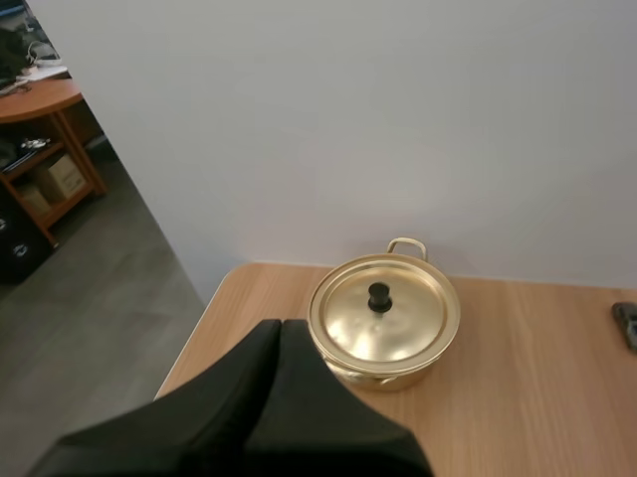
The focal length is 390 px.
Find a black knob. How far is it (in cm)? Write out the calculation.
Pixel: (379, 303)
Opposite edges: (380, 282), (380, 312)
Size in the image = 312 - 282 = 30 px
True size ≈ 3.3 cm
Depth = focal length × true size / size in the image = 390 × 3.3 / 30 = 42.9 cm
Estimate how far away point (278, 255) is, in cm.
62.3
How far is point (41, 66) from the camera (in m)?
2.44
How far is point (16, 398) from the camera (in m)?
1.42
